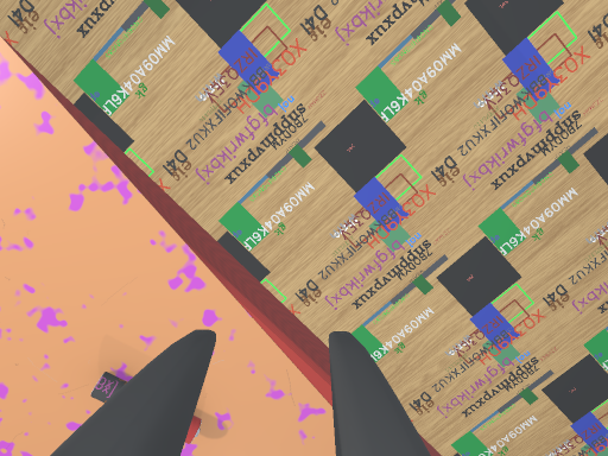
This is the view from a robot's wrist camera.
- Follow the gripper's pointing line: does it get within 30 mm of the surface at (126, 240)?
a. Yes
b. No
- b
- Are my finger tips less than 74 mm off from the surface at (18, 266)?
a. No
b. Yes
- a
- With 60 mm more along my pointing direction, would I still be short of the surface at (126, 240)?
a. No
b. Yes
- a
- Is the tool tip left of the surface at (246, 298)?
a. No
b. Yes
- a
